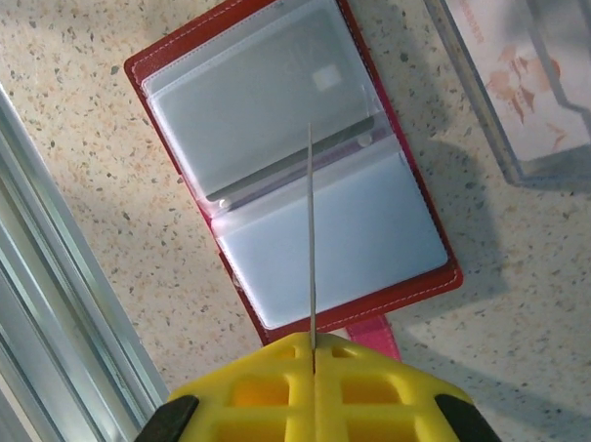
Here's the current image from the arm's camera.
Prompt: If you sort the pale card at x=542, y=61 and the grey card at x=260, y=101 by x ascending, which is at index 0, the pale card at x=542, y=61 or the grey card at x=260, y=101?
1. the pale card
2. the grey card
Response: 2.

Prompt: Working right-to-left across the frame, which of the pale card at x=542, y=61 and the grey card at x=260, y=101 gets handled last, the pale card at x=542, y=61 or the grey card at x=260, y=101?
1. the grey card
2. the pale card
Response: 1.

